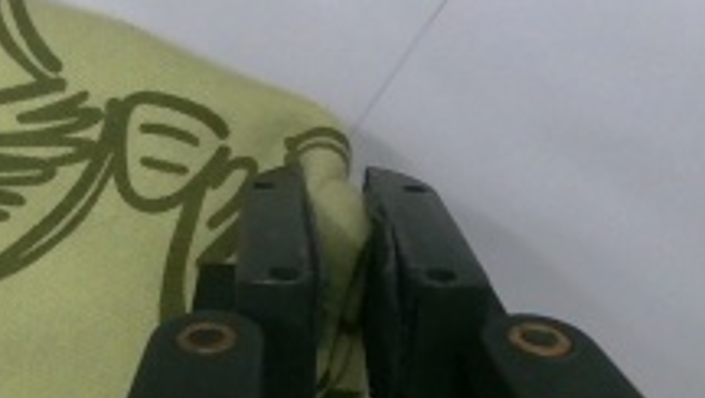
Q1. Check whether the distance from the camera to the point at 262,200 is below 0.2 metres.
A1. Yes.

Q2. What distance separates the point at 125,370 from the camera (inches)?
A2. Its depth is about 4.3 inches.

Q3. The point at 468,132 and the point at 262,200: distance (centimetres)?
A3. It comes to 5.5 centimetres.

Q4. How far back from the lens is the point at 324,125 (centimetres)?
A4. It's 13.0 centimetres away.

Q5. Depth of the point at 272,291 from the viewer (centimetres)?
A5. Around 7.5 centimetres.

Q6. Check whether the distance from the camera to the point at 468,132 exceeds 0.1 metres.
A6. Yes.

